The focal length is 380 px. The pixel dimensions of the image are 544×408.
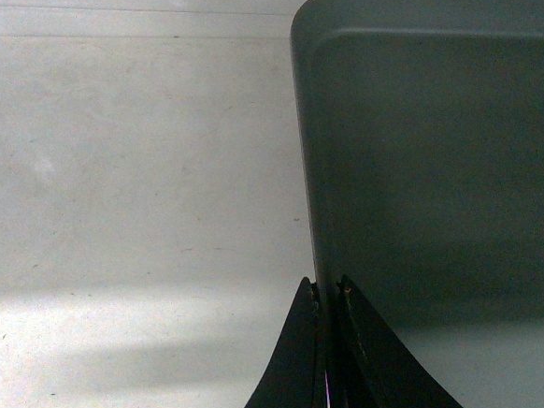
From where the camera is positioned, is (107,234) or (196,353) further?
(107,234)

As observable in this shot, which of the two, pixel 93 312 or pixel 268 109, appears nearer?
pixel 93 312

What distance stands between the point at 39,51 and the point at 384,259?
29.8cm

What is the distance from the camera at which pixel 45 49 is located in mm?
289

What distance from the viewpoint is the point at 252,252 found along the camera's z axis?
0.205 m

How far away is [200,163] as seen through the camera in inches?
9.33

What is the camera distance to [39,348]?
177 millimetres

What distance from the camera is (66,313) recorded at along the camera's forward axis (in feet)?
0.610

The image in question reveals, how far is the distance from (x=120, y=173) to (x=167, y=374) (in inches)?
4.76

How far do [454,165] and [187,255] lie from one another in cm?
13.7

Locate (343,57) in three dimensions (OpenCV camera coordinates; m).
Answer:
(0.030, -0.062, 0.157)

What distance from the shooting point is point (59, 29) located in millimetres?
288

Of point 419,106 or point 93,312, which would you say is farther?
point 93,312

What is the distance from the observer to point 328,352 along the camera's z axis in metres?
0.084

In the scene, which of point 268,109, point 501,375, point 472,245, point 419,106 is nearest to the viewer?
point 501,375

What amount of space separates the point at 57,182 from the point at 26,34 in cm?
14.2

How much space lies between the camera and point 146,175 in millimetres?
231

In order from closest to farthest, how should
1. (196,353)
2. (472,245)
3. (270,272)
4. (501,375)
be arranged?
1. (501,375)
2. (472,245)
3. (196,353)
4. (270,272)

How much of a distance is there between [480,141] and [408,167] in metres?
0.033

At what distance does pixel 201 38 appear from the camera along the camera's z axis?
299mm

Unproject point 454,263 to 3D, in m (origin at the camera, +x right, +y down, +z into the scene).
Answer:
(0.057, 0.019, 0.116)

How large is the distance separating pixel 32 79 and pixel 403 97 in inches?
10.14

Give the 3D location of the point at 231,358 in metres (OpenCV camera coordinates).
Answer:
(-0.019, 0.071, 0.174)
